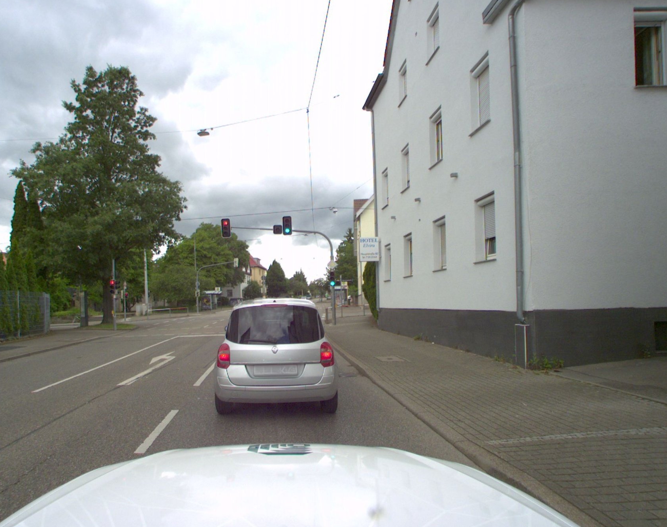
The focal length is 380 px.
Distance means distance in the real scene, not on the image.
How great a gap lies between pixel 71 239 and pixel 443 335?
19923mm

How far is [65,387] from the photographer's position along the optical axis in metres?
6.39

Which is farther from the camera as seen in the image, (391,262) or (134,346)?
(391,262)

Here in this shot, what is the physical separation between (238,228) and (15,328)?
11813mm

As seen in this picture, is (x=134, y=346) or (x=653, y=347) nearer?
(x=653, y=347)

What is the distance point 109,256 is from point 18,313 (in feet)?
34.7

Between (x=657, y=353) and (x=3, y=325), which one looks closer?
(x=657, y=353)

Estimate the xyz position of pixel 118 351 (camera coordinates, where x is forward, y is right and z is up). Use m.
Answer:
(11.49, -7.09, -2.85)

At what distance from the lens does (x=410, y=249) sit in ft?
46.2

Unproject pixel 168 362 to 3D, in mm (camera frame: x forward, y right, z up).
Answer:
(8983, -4197, -2464)

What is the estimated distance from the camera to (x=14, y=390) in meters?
6.16

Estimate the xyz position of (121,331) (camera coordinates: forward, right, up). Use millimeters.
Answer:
(20375, -12376, -3842)

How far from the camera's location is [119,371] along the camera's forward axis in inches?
314

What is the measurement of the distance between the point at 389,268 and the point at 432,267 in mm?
4557

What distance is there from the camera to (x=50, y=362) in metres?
9.64

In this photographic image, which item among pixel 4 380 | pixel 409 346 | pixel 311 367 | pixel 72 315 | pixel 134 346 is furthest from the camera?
pixel 72 315

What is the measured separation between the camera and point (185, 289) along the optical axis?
45977mm

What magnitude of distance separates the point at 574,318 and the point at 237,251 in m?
64.2

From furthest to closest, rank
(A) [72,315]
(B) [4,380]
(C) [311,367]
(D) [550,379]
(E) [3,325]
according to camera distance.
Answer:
(A) [72,315]
(E) [3,325]
(B) [4,380]
(D) [550,379]
(C) [311,367]

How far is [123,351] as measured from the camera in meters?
11.5

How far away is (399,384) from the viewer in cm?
657

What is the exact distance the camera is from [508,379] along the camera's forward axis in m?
6.67

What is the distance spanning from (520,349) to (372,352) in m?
3.48
